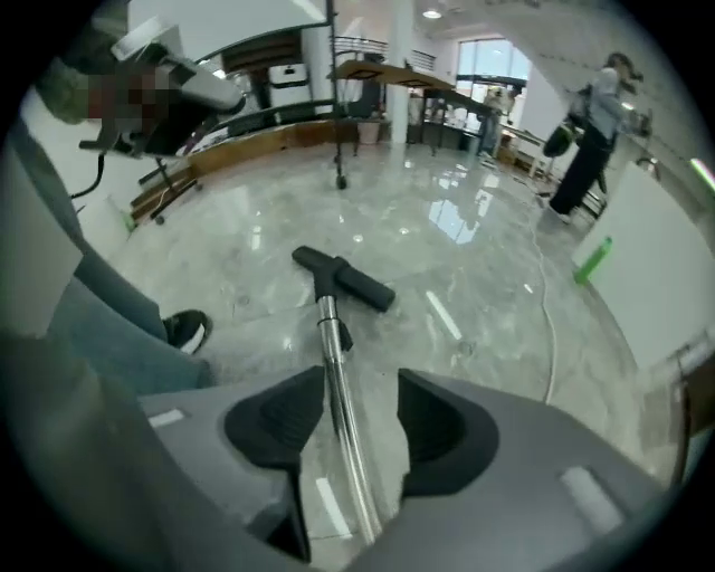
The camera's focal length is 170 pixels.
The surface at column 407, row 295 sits 0.35 m from the camera.
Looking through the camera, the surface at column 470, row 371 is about 0.25 m away.
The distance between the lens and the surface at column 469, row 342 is 0.28 m.
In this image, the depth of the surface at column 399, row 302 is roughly 0.34 m.
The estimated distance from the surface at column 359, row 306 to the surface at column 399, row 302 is 0.08 m.
